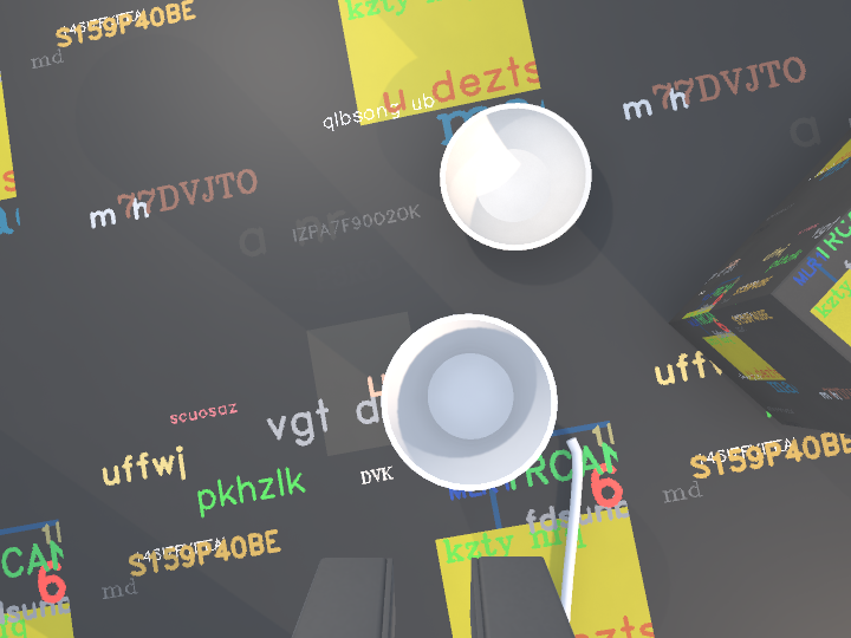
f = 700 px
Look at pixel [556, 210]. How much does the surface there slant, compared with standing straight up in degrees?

about 48°

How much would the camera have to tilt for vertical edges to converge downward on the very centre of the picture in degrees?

about 6°

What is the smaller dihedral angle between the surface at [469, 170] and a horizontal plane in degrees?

about 39°

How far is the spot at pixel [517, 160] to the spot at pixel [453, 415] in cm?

about 18 cm

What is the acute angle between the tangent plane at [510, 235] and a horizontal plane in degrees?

about 46°

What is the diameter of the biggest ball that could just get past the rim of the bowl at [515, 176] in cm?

about 9 cm

